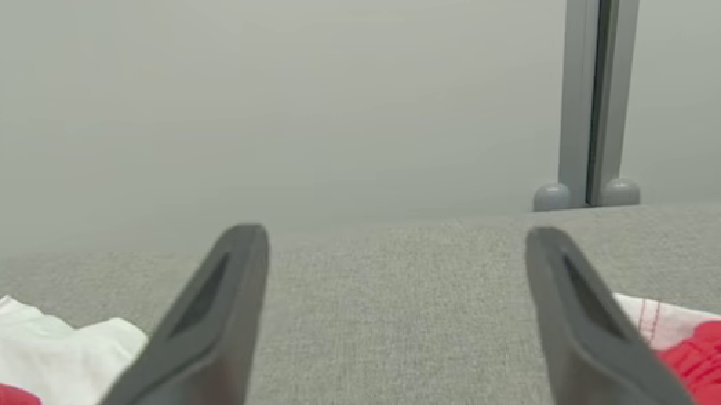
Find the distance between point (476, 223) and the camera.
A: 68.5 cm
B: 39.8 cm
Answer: B
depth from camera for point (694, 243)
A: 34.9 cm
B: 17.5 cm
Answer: A
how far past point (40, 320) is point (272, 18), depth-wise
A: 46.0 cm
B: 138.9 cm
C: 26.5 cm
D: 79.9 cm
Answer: C
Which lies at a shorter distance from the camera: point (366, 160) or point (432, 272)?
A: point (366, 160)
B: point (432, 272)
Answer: B
